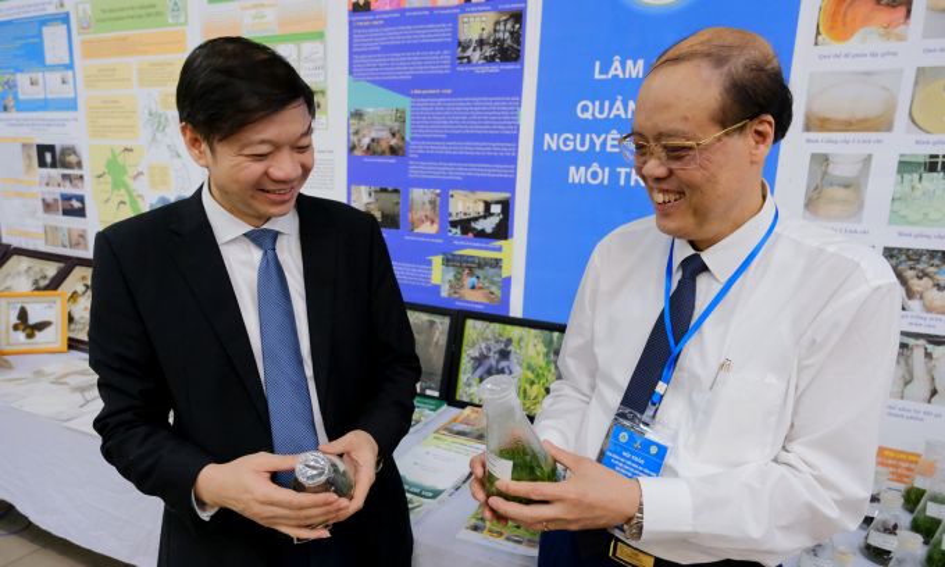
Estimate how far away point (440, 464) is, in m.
1.68
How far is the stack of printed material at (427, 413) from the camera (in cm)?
203.1
